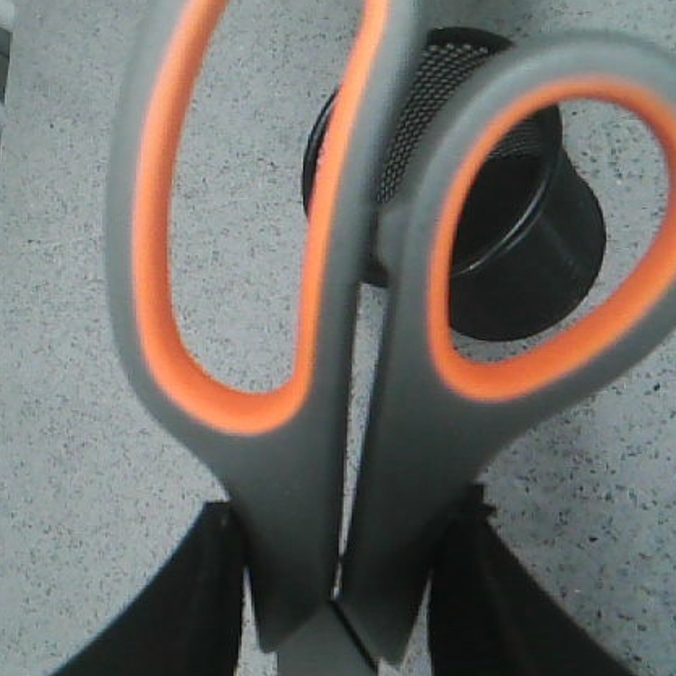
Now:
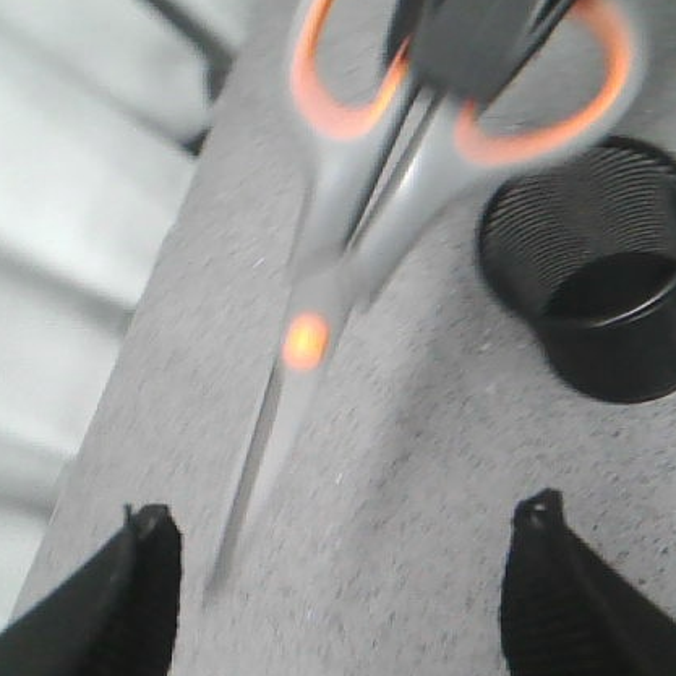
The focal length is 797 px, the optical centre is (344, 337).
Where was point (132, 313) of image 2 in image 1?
out of view
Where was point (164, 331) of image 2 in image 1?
[8, 381]
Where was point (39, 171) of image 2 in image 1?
out of view
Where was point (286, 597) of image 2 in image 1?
hidden
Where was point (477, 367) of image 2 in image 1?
[357, 334]
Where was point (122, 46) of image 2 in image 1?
out of view
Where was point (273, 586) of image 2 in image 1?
hidden
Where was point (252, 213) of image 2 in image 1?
[70, 219]
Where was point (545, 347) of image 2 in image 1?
hidden
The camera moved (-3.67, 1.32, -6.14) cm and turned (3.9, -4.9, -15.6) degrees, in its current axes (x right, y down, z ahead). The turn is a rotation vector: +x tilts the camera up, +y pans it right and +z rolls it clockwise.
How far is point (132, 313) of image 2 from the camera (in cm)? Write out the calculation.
In image 1: out of view, so can't triangulate
Depth by eye ≈ 56.8 cm
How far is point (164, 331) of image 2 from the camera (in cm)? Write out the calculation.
In image 1: (8, 381)
Lens distortion: small
Without the rotation = (8, 381) rotated by (-3.9, 4.9, 15.6) degrees = (78, 352)
Shift in x = 78 - 164 = -86 px
Pixels from centre = 78 - 344 = -266 px
Depth = (focal length · move right - pixels from centre · move ahead) / shift = (797 · (-3.67) - (-266) · (-6.14)) / (-86) = (-2924.99 - 1633.24) / (-86) = -4558.23 / (-86) = 53.0 cm
